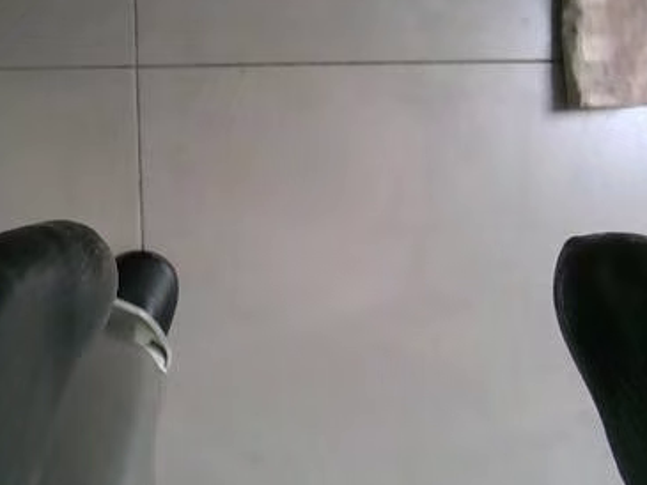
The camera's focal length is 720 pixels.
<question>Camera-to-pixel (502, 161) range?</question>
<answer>0.653 m.</answer>
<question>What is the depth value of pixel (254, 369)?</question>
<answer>0.645 m.</answer>
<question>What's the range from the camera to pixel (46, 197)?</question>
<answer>0.599 m.</answer>
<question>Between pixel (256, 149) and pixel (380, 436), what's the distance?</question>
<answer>0.285 m.</answer>
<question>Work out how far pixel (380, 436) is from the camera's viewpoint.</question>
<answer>0.669 m.</answer>
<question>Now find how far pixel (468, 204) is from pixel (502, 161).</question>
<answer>0.048 m.</answer>
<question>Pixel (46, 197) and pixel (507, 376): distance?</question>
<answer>0.445 m.</answer>
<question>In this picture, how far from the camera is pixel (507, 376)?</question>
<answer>0.678 m.</answer>
